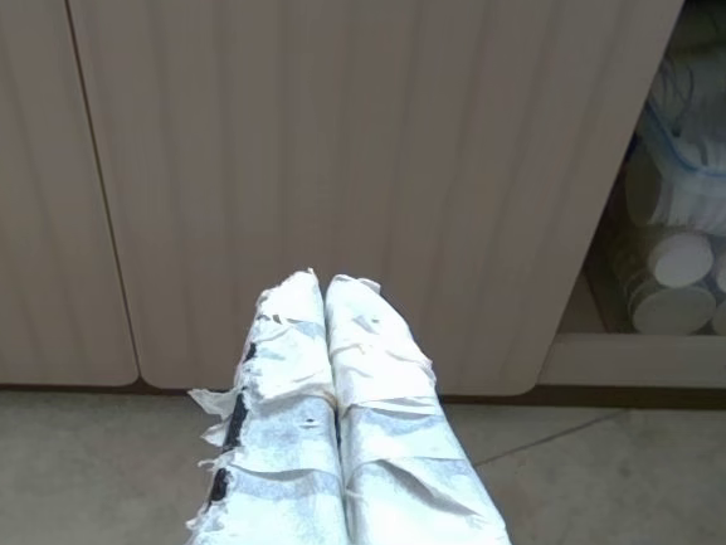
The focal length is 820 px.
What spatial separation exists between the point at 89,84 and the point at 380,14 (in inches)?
8.52

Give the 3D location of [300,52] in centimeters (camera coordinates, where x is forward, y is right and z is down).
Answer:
(60.2, -4.7, -15.5)

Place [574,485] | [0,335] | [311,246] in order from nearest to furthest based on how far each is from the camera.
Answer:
[311,246], [0,335], [574,485]

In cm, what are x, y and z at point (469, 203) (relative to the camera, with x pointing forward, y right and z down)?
(70.8, 8.6, -5.5)

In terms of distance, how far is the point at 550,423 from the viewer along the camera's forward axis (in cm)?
93.4

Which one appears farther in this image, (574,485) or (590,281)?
(590,281)

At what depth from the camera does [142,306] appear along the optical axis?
775mm

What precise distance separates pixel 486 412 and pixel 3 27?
62.9 cm

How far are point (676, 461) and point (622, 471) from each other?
62 millimetres

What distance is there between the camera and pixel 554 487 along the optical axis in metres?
0.88

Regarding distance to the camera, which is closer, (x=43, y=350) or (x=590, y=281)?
(x=43, y=350)

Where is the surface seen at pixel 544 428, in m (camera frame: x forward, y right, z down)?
(0.930, 0.197, 0.174)

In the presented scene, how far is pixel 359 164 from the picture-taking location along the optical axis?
674mm

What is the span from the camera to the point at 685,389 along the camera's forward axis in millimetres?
956

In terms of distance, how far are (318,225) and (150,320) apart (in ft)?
0.66

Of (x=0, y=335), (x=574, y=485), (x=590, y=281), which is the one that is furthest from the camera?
(x=590, y=281)

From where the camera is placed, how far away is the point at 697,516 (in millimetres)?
865

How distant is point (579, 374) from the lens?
35.73 inches

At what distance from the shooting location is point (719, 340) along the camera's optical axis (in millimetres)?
885

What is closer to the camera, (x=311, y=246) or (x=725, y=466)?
(x=311, y=246)

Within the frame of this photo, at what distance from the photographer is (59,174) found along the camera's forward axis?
2.161ft

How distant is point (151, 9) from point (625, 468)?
66.4 centimetres

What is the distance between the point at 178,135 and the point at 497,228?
28.1cm
